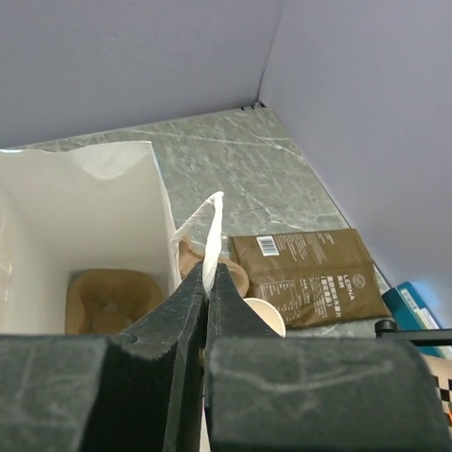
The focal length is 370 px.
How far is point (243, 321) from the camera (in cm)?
8.8
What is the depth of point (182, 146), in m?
0.839
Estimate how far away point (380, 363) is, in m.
0.032
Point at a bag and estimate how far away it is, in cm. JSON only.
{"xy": [315, 276], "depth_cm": 68.2}
